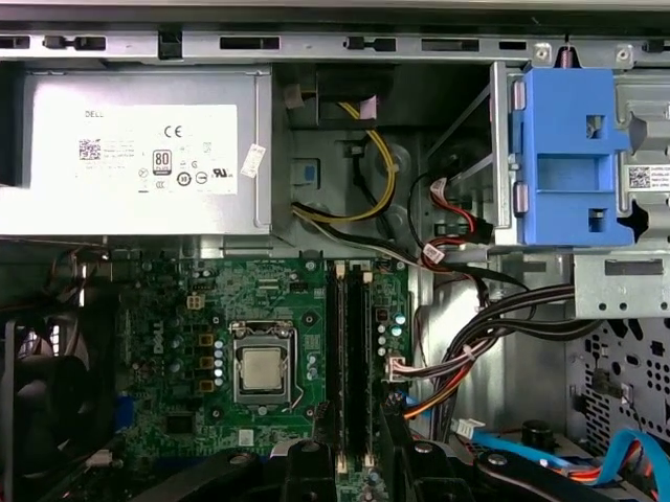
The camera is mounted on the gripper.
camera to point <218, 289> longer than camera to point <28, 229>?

yes

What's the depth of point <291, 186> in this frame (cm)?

32.0

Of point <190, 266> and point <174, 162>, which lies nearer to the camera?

point <174, 162>

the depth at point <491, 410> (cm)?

35.6

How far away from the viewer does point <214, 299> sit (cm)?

33.6

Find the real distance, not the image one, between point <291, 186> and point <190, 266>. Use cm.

10.5

